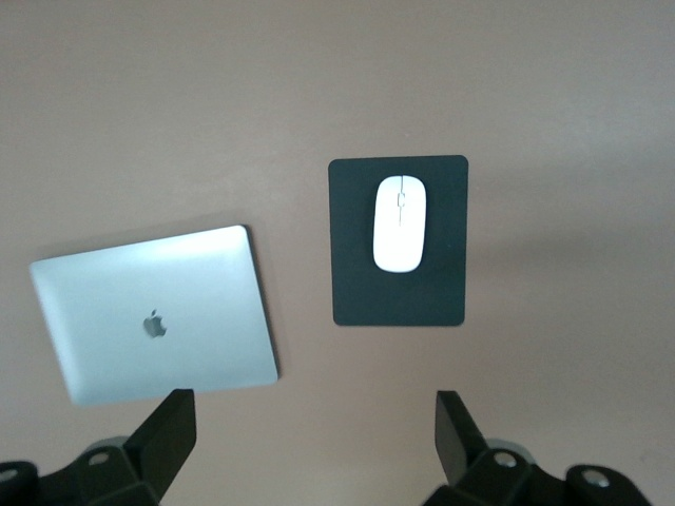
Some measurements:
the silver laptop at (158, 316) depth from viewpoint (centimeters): 53.4
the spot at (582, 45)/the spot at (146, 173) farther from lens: spot at (146, 173)
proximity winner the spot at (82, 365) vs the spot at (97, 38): spot at (97, 38)
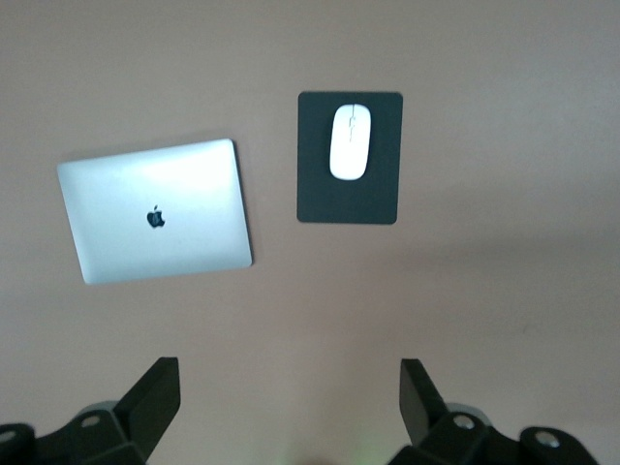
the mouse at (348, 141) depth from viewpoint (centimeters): 58.0
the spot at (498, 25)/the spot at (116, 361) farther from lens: spot at (116, 361)
